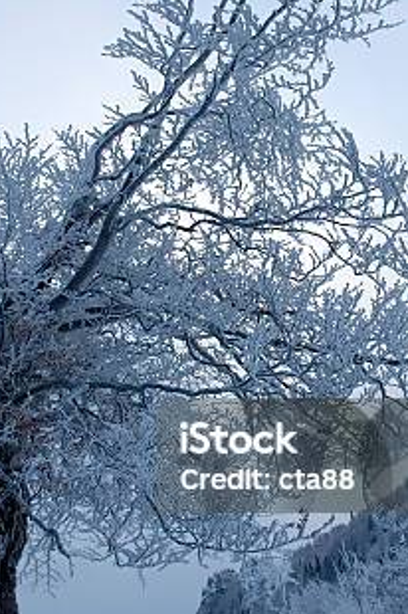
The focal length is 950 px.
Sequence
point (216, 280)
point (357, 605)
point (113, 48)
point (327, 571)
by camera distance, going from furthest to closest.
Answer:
point (327, 571), point (357, 605), point (216, 280), point (113, 48)

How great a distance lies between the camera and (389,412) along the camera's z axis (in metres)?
8.57

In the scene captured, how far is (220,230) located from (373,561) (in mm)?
15432

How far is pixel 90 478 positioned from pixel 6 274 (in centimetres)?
315

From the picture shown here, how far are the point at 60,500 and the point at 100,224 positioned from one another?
9.65ft

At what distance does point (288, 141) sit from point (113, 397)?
125 inches

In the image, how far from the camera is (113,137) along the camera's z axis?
8.41 metres

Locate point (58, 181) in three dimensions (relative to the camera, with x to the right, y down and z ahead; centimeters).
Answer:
(-145, -126, 946)

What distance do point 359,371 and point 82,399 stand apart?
114 inches

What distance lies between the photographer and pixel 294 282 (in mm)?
9414

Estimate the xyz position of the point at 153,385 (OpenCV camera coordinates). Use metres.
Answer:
(-0.44, 0.68, 8.33)

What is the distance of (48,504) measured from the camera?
33.1 feet

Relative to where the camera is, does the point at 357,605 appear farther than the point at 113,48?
Yes

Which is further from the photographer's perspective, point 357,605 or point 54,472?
point 357,605

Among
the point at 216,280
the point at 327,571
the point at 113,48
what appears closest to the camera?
the point at 113,48

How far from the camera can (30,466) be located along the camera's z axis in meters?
8.86

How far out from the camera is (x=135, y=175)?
8557 mm

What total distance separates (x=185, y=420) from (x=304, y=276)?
275 centimetres

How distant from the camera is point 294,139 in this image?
9.12m

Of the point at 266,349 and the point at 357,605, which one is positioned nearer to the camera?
the point at 266,349

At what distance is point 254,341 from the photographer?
7176mm

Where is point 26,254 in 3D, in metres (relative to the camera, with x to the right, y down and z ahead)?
(-1.42, -0.43, 7.69)

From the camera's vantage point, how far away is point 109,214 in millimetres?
8119
